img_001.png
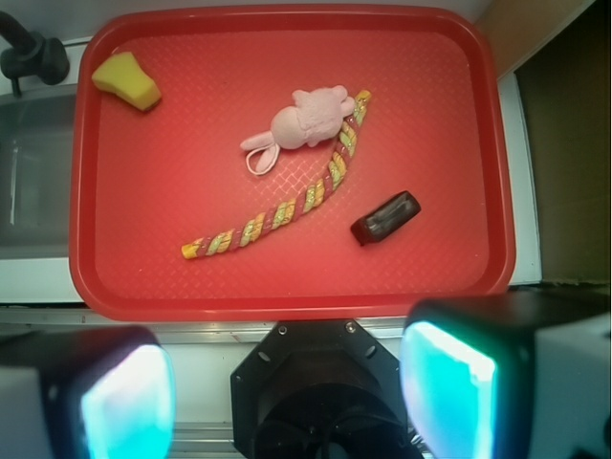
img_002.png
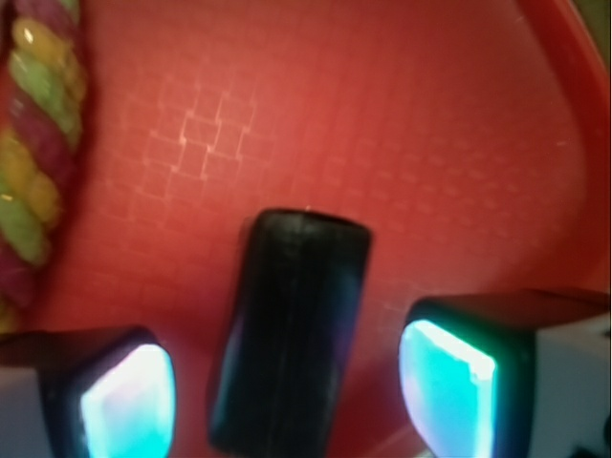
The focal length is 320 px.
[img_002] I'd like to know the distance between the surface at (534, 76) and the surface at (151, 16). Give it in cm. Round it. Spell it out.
thirteen centimetres
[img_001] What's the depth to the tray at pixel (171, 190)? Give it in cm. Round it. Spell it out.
thirty centimetres
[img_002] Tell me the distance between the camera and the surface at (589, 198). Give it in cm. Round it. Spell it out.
eleven centimetres
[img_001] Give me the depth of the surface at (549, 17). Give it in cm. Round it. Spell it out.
twenty-two centimetres
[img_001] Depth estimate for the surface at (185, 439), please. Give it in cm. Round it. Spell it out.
twenty-eight centimetres
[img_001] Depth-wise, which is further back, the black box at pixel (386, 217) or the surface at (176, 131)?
the surface at (176, 131)
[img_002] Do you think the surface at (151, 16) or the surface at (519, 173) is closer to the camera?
the surface at (151, 16)
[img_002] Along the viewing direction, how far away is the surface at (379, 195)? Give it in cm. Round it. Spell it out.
ten centimetres
